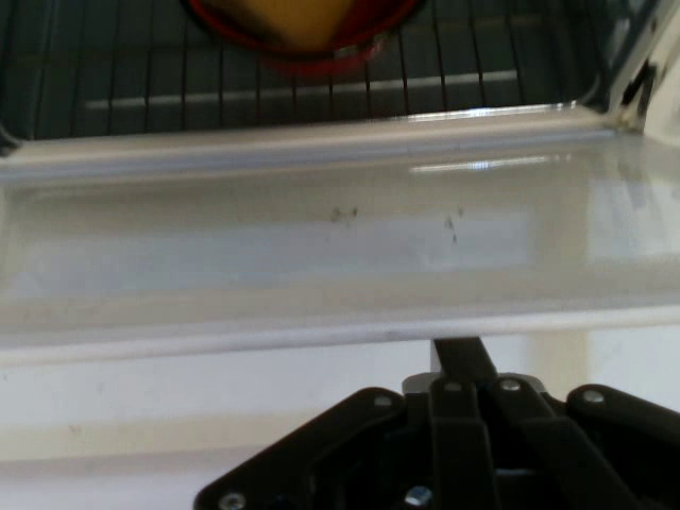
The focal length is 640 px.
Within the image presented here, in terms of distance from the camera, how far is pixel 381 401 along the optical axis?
130 mm
